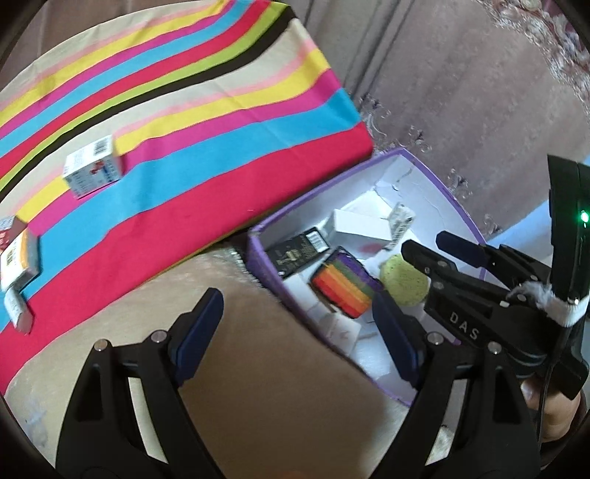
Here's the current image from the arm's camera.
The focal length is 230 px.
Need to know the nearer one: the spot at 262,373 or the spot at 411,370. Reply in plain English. It's the spot at 411,370.
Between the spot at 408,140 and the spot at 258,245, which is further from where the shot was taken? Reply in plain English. The spot at 408,140 is deeper.
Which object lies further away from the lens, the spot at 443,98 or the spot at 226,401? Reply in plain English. I'd go with the spot at 443,98.
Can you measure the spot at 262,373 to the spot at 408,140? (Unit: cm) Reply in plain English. About 103.8 cm apart.
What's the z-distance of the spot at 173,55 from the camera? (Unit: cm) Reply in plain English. The depth is 32.6 cm.
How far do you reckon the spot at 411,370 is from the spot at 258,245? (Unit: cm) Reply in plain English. I get 15.6 cm.
